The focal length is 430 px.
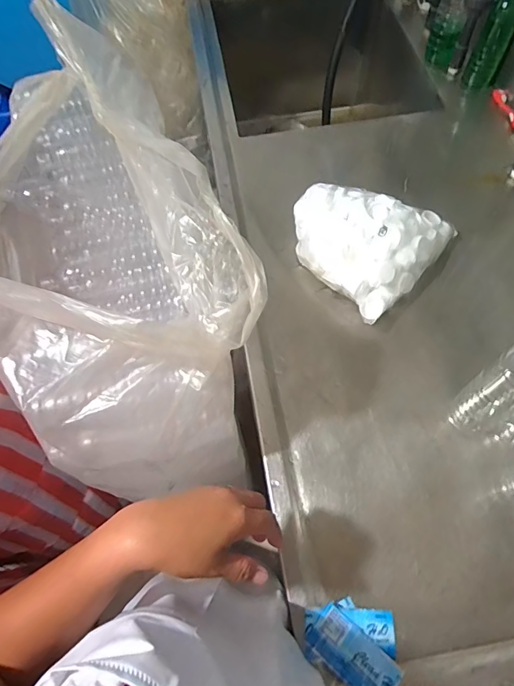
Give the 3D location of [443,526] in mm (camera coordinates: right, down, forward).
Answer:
(230, 227, 532)

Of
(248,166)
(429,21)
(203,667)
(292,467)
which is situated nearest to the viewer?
(203,667)

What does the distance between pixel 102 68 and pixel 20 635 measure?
2.371 ft

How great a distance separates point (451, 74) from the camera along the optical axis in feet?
3.003

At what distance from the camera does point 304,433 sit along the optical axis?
1.909 feet

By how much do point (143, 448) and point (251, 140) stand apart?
0.637m

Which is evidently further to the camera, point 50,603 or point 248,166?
point 248,166

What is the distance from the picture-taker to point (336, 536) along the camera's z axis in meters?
0.528

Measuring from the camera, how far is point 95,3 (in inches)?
47.44

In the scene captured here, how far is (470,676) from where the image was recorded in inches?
18.01

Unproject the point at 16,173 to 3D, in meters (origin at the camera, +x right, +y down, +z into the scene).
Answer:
(-0.343, -0.241, 0.612)

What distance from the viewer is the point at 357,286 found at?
2.060 ft

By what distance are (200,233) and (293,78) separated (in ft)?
3.472

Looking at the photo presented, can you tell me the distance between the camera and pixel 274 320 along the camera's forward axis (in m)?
0.672

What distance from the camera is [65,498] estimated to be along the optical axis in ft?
2.873

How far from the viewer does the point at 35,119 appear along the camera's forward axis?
643 mm

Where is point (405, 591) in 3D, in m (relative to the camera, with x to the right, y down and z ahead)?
(0.172, 0.287, 0.497)

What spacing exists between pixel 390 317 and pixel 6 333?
0.520m

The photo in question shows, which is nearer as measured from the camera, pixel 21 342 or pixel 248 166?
pixel 21 342

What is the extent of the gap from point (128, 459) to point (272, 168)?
0.616 meters

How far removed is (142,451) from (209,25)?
3.441 ft

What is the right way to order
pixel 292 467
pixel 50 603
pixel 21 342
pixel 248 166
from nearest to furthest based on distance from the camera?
pixel 50 603 → pixel 21 342 → pixel 292 467 → pixel 248 166

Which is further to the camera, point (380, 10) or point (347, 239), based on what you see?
point (380, 10)
